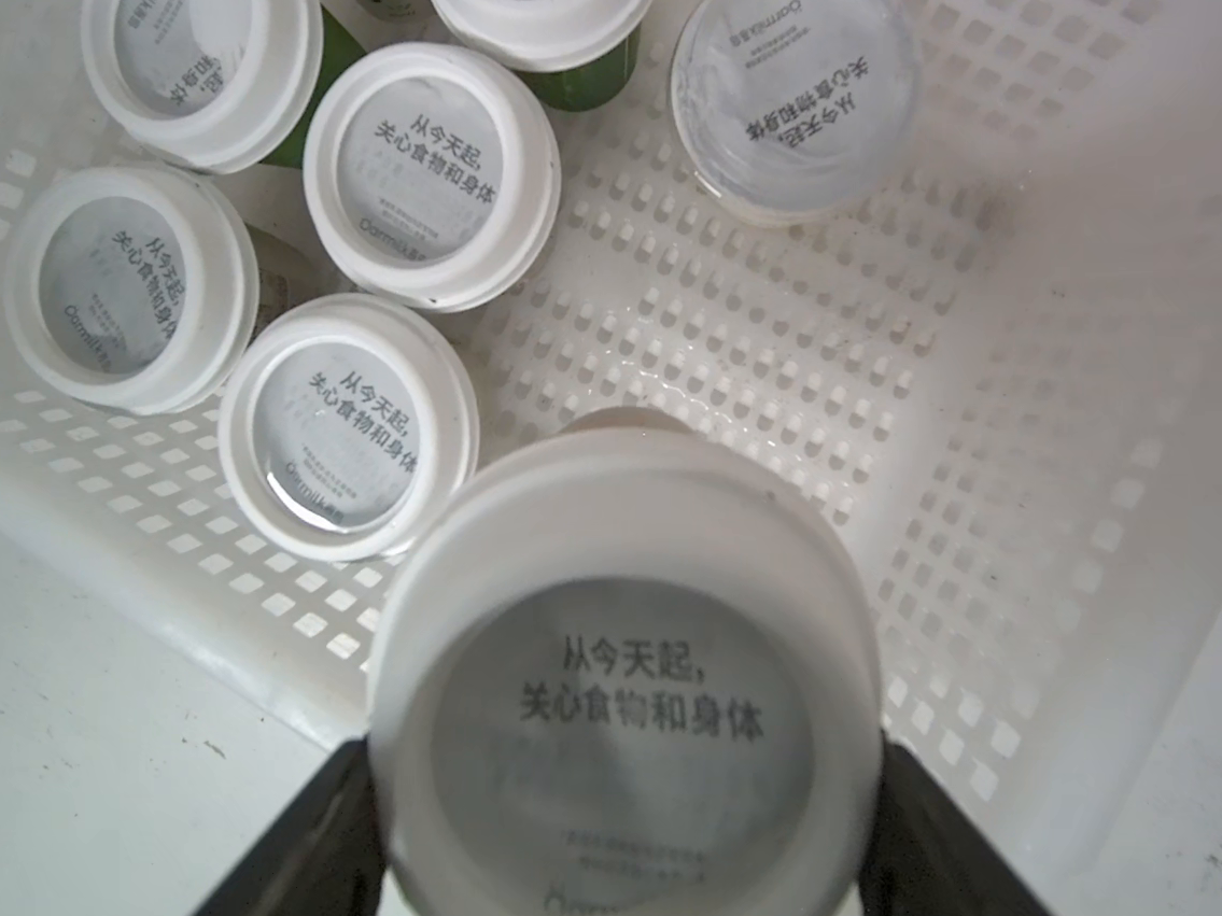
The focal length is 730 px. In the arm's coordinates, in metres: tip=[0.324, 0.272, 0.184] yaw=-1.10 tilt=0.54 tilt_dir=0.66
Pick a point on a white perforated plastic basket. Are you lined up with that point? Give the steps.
White perforated plastic basket: at (1077, 96)
Spot straight below the gripper: (661, 546)
Error right in the image ≈ 0.130 m
Error up in the image ≈ 0.138 m
Image right, in the arm's axes = (cos(yaw), sin(yaw)) = (cos(-1.10), sin(-1.10)) = (0.454, -0.891)
Image up, in the arm's axes = (-sin(yaw), cos(yaw)) = (0.891, 0.454)
Move = error right × image right + error up × image up = 0.130 × (0.454, -0.891) + 0.138 × (0.891, 0.454) = (0.182, -0.053) m
Goal = tip + move = (0.324, 0.272) + (0.182, -0.053) = (0.506, 0.219) m
Distance to move = √(0.182² + (-0.053)²) = 0.190 m
Lined up (within 0.02 m)? 0.190 ≥ 0.02, so no
